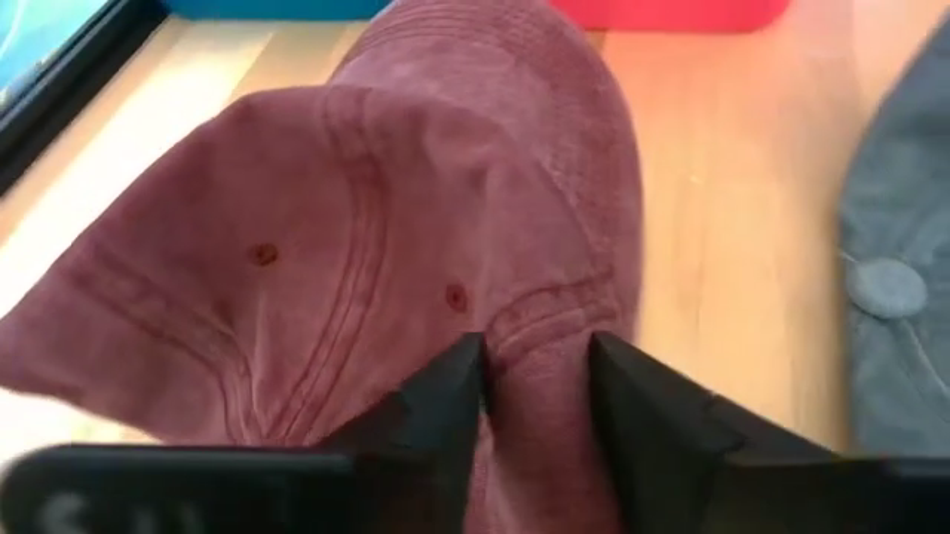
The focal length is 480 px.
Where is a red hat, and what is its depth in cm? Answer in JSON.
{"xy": [394, 208], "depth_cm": 14.2}
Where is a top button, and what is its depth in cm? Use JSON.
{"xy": [885, 284], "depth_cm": 13.4}
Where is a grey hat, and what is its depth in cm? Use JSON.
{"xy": [895, 202], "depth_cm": 14.3}
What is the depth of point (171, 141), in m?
0.240
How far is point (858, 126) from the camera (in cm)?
16.7
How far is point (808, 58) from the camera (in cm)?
18.7
